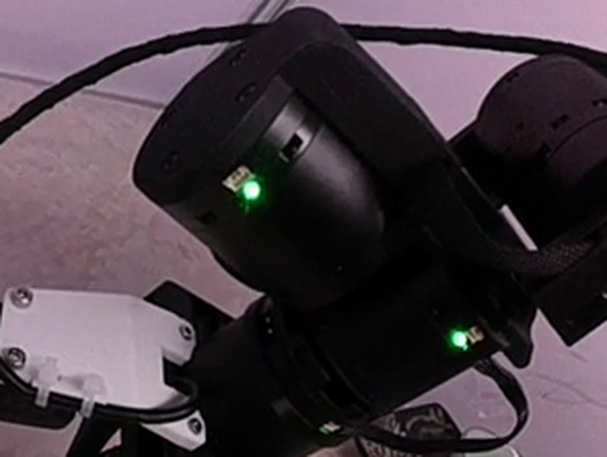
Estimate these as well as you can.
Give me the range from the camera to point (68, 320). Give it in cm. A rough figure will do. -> 23
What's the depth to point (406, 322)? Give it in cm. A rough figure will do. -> 22
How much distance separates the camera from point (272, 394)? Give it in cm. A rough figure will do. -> 24
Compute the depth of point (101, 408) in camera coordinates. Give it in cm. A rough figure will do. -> 21
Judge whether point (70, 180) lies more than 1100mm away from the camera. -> nope
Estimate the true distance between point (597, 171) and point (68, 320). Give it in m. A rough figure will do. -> 0.17
